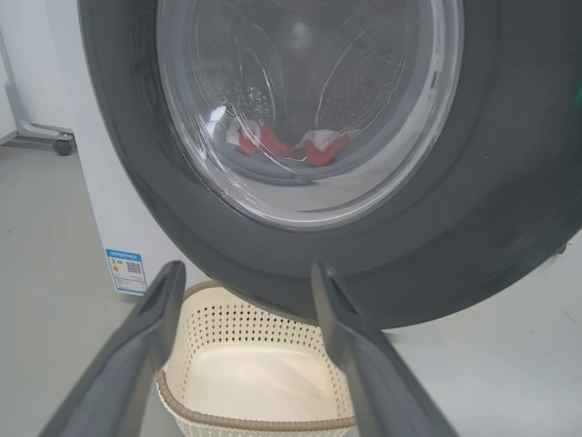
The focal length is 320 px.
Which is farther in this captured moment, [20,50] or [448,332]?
[20,50]

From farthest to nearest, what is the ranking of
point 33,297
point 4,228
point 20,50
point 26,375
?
point 20,50 → point 4,228 → point 33,297 → point 26,375

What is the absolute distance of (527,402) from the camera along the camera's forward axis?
1.744 feet

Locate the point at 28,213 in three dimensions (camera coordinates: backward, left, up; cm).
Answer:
(-79.1, 72.0, 1.7)

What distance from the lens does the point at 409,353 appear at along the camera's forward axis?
58.0 cm

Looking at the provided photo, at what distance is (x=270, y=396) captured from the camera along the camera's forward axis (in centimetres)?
47.9

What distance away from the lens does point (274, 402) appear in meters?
0.47

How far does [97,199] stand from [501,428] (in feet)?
2.34

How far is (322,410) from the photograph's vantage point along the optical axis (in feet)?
1.54

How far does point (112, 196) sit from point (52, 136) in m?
0.90

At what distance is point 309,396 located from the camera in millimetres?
488

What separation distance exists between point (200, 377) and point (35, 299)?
393mm

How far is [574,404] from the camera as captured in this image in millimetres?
537

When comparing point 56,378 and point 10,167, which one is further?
point 10,167

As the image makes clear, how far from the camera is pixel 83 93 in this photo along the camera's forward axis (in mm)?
361

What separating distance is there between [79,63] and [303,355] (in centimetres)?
53.3

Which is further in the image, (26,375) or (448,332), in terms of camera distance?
(448,332)

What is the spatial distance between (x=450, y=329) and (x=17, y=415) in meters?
0.76

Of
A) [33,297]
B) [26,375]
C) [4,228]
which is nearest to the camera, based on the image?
[26,375]

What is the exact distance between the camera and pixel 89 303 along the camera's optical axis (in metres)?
0.58

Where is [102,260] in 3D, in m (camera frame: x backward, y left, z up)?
(-0.677, 0.431, -0.096)

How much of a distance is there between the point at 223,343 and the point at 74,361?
256 mm

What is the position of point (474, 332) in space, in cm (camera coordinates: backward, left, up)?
(-64.0, -35.7, -22.3)
